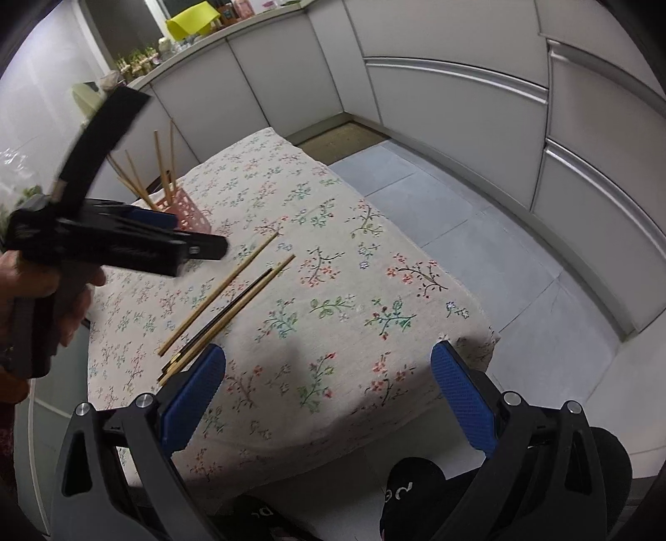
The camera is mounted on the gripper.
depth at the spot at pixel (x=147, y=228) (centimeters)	12.4
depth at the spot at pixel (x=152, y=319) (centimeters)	33.1
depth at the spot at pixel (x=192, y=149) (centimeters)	102.2
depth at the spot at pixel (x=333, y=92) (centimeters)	109.7
